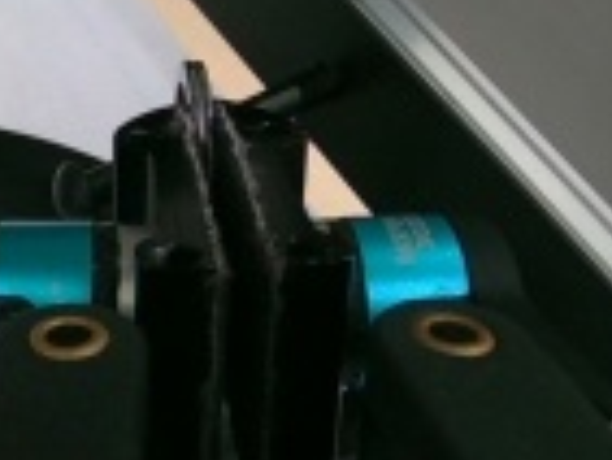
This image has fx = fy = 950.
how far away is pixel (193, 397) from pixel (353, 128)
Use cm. about 5.6 centimetres
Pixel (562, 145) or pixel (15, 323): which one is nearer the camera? pixel (15, 323)
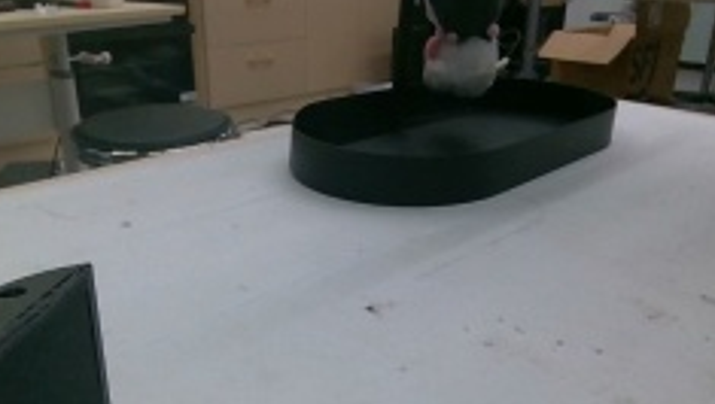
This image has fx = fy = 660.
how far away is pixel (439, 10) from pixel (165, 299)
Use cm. about 32.1 centimetres
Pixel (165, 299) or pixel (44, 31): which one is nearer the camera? pixel (165, 299)
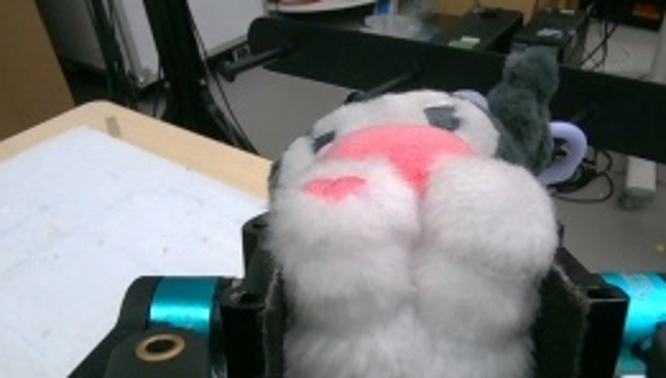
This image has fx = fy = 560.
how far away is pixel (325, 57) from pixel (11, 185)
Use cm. about 43.8 centimetres
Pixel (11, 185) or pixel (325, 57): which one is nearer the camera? pixel (325, 57)
